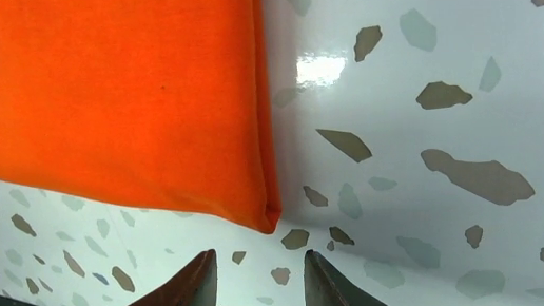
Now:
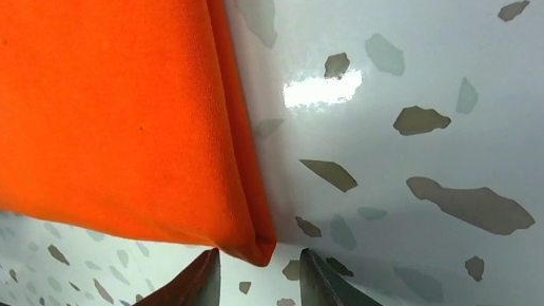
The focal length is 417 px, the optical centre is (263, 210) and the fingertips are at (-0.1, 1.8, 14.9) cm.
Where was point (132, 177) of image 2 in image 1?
[143, 139]
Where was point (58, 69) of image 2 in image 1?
[71, 19]
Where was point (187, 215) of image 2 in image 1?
[200, 181]
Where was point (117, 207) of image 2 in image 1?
[119, 170]
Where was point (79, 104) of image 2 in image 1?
[91, 59]
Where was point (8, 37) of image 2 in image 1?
out of view
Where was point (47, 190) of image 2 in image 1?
[36, 150]
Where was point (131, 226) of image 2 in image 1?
[130, 192]
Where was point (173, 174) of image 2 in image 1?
[193, 137]
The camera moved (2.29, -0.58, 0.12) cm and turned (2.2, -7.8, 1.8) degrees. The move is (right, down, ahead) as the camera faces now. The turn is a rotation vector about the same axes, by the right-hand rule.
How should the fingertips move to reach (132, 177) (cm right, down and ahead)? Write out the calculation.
Same point in image 1: (143, 139)
Lens distortion: small
Corrected for the turn = (143, 139) rotated by (-2.2, 7.8, -1.8) degrees = (201, 160)
Shift in x = 201 - 132 = 69 px
Pixels from centre = 201 - 263 = -62 px
Depth = (focal length × move right - pixels from centre × move ahead) / shift = (417 × 2.29 - (-62) × 0.12) / 69 = (954.93 - (-7.44)) / 69 = 962.37 / 69 = 13.9 cm
Right of the camera = (x - centre x) × depth / focal length = (132 - 263) × 13.9 / 417 = -4.4 cm
Down from the camera = (y - centre y) × depth / focal length = (177 - 210) × 13.9 / 417 = -1.1 cm
From the fingertips = (right, down, depth) - fingertips = (-4.4, -1.1, 13.9) - (-0.1, 1.8, 14.9) = (-4.3, -2.9, -1.0) cm
Would closing now pinch that exact spot? no
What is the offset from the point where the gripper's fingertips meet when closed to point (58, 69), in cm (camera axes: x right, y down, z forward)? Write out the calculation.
Same point in image 1: (71, 19)
Lens distortion: small
Corrected for the turn = (71, 19) rotated by (-2.2, 7.8, -1.8) degrees = (133, 52)
Shift in x = 133 - 58 = 75 px
Pixels from centre = 133 - 263 = -130 px
Depth = (focal length × move right - pixels from centre × move ahead) / shift = (417 × 2.29 - (-130) × 0.12) / 75 = (954.93 - (-15.6)) / 75 = 970.53 / 75 = 12.9 cm
Right of the camera = (x - centre x) × depth / focal length = (58 - 263) × 12.9 / 417 = -6.3 cm
Down from the camera = (y - centre y) × depth / focal length = (69 - 210) × 12.9 / 417 = -4.4 cm
From the fingertips = (right, down, depth) - fingertips = (-6.3, -4.4, 12.9) - (-0.1, 1.8, 14.9) = (-6.2, -6.2, -2.0) cm
Would closing now pinch that exact spot? no
